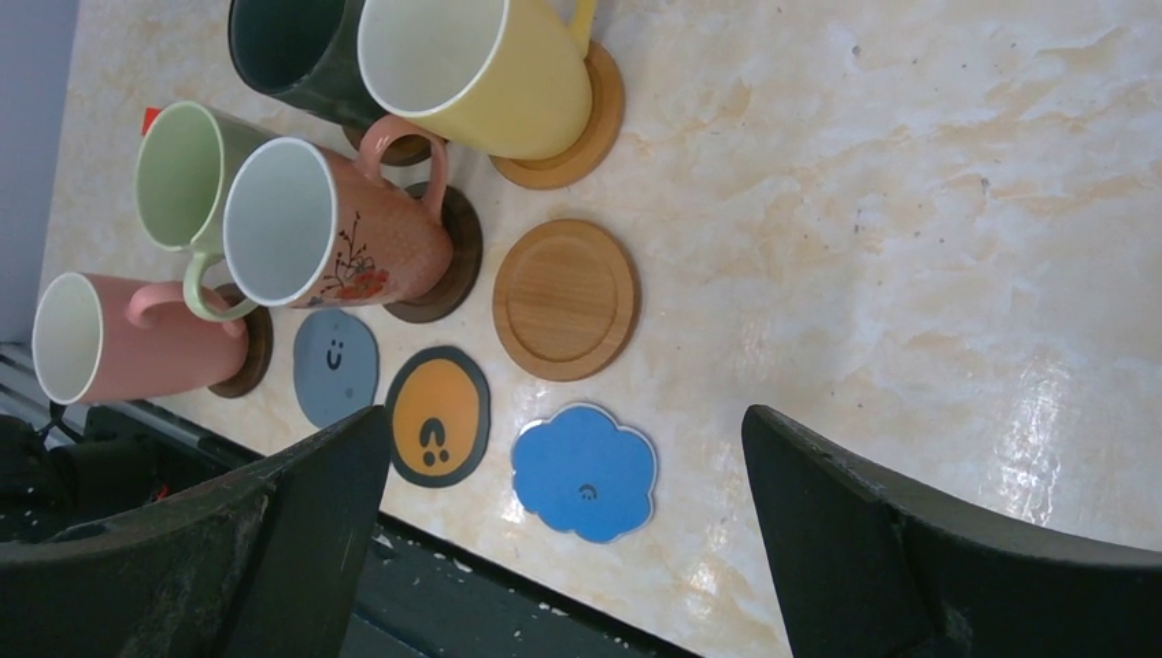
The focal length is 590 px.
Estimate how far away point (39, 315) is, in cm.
37.7
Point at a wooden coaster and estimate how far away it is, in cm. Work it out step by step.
Position in the image: (566, 280)
Opposite edges: (565, 220), (565, 380)
Size in the image = 380 - 220 = 160 px
Physical size ~ 8.9 cm
Distance = focal length * physical size / size in the image = 590 * 8.9 / 160 = 32.8 cm
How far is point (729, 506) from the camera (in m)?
0.29
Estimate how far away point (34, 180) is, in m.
0.62
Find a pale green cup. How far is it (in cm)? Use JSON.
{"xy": [199, 143], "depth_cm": 37.1}
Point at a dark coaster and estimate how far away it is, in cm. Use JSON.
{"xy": [441, 300], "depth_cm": 36.6}
